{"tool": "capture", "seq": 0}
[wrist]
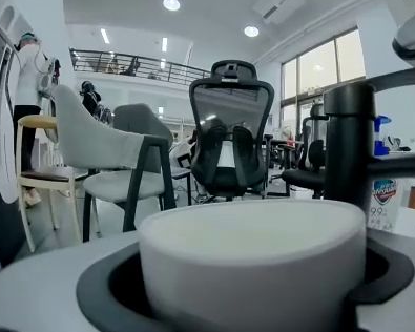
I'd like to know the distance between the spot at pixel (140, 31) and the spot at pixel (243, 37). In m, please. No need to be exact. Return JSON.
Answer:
{"value_m": 3.9}
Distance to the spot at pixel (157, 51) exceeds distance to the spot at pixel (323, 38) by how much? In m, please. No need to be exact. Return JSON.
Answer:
{"value_m": 2.7}
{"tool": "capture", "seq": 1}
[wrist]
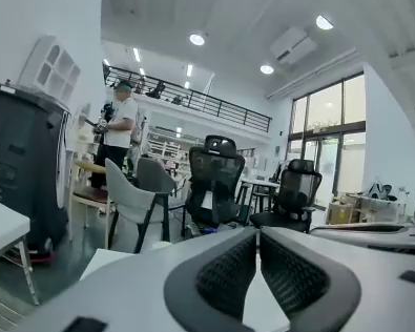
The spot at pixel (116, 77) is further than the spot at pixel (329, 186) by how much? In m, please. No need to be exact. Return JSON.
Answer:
{"value_m": 2.2}
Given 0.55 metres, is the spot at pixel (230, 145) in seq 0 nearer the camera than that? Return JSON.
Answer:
{"value": false}
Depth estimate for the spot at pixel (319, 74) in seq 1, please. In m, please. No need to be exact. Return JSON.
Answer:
{"value_m": 3.7}
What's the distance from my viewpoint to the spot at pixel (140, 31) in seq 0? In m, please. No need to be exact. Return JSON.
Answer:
{"value_m": 4.7}
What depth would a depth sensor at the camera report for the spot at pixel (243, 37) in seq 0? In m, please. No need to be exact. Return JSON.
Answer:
{"value_m": 4.8}
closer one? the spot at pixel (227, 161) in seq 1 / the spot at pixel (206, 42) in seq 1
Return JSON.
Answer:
{"value": "spot at pixel (227, 161) in seq 1"}
